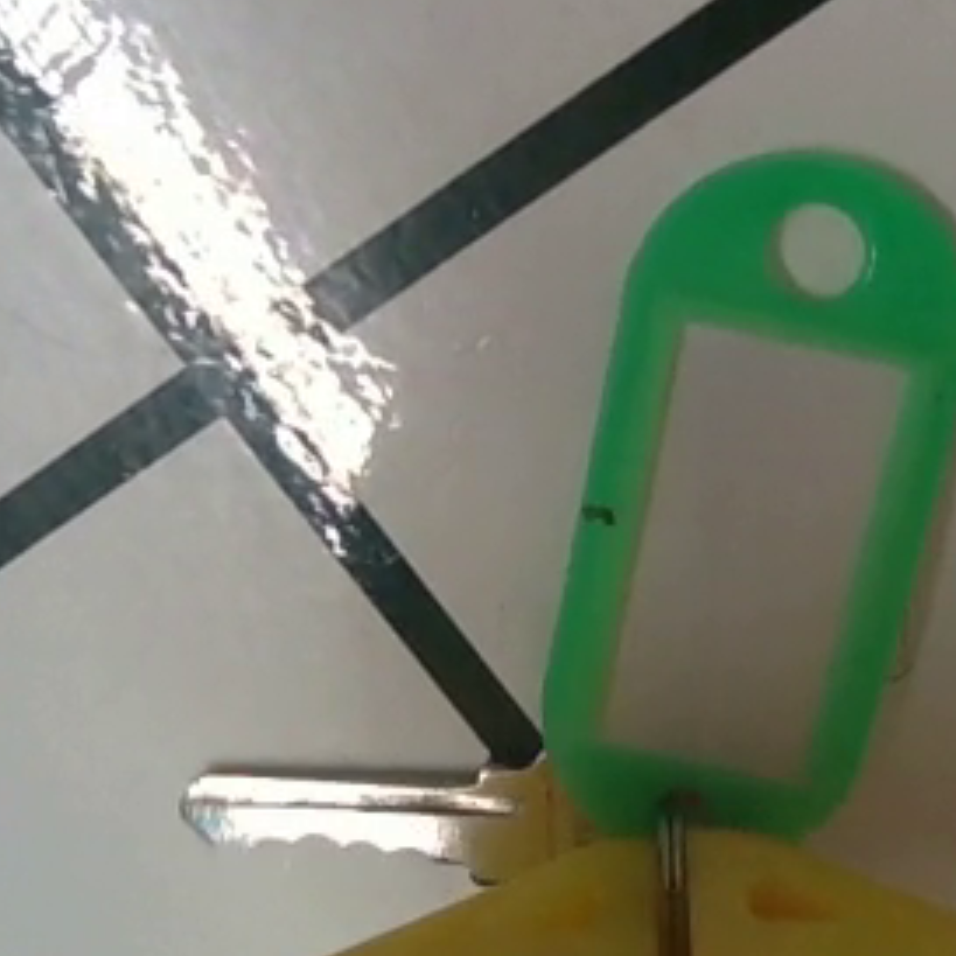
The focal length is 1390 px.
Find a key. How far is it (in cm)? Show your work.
Pixel: (492, 824)
Edge pixels: (198, 830), (579, 821)
Size in the image = √((579 - 198)² + (830 - 821)²) = 381 px
Real size ≈ 2.9 cm
Distance = focal length × real size / size in the image = 1390 × 2.9 / 381 = 10.6 cm
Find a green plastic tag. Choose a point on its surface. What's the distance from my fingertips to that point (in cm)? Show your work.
Where the fingertips would meet: pixel (674, 910), depth ≈ 9.3 cm
Green plastic tag: pixel (709, 271), depth ≈ 8.7 cm
Forward = object depth - fingertip depth = 8.7 - 9.3 = -0.6 cm
Right of the fingertips ≈ 0.2 cm
Down from the fingertips ≈ -4.2 cm
Straight-line distance = √(forward² + right² + down²) = √((-0.6)² + 0.2² + (-4.2)²) = 4.2 cm
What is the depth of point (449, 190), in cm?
8.7
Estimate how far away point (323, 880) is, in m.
0.103
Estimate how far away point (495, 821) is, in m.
0.101
